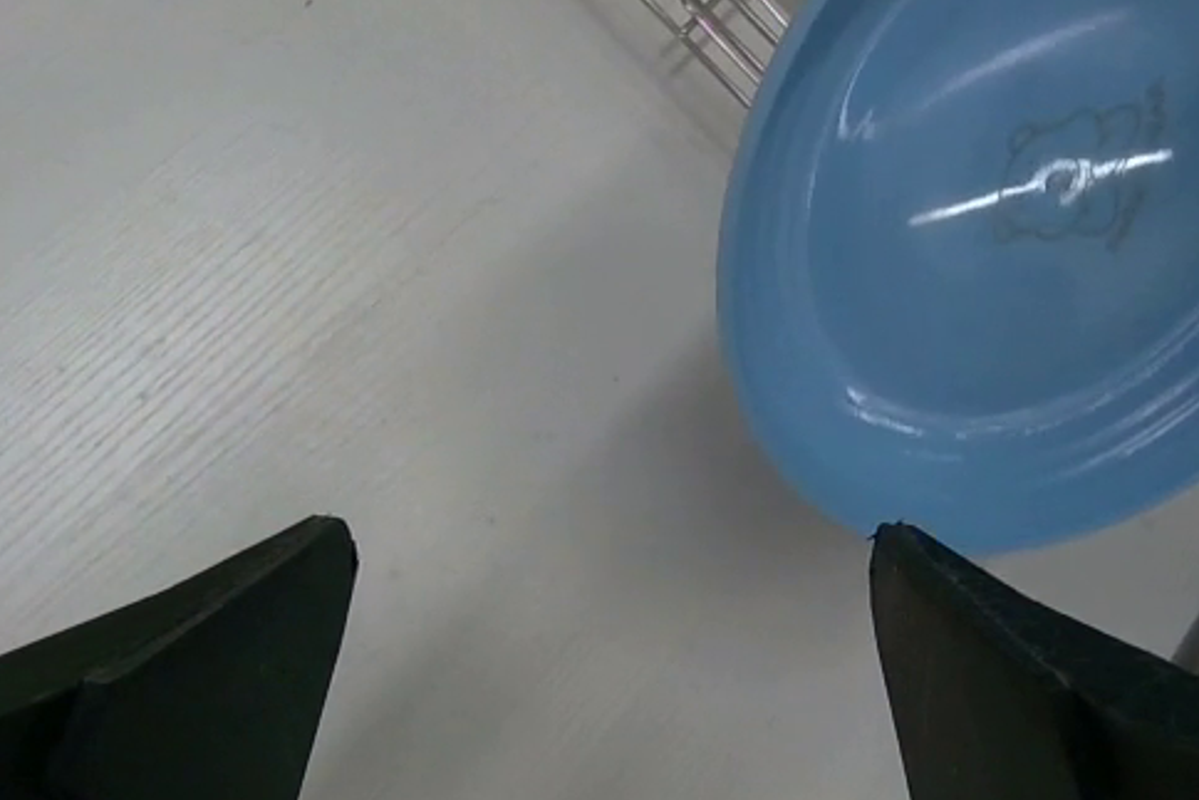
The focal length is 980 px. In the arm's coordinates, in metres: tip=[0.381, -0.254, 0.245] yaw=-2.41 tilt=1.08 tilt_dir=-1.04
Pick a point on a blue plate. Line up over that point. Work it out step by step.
Blue plate: pixel (1096, 154)
Going straight down, the gripper lands at: (415, 571)
Gap right in the picture ≈ 0.134 m
Gap up in the picture ≈ 0.098 m
Picture right, in the arm's axes = (cos(yaw), sin(yaw)) = (cos(-2.41), sin(-2.41)) = (-0.744, -0.668)
Picture up, in the arm's axes = (-sin(yaw), cos(yaw)) = (0.668, -0.744)
Move = gap right * picture right + gap up * picture up = 0.134 * (-0.744, -0.668) + 0.098 * (0.668, -0.744) = (-0.034, -0.162) m
New position = tip + move = (0.381, -0.254) + (-0.034, -0.162) = (0.347, -0.416) m
Distance to move = sqrt((-0.034)^2 + (-0.162)^2) = 0.166 m
Lined up to begin with (within 0.02 m)? 0.166 >= 0.02, so no
